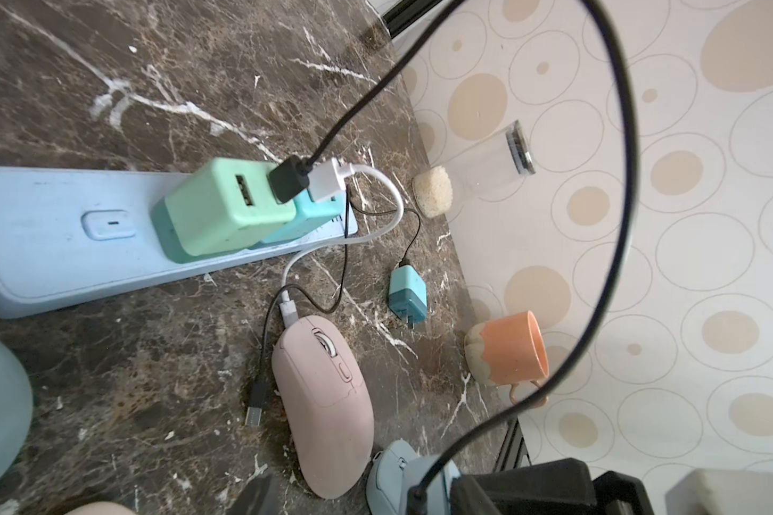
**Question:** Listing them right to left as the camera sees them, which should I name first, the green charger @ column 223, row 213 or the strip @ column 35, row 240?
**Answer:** the green charger

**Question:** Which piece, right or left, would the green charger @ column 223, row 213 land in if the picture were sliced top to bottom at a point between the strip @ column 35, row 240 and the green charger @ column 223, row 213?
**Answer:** right

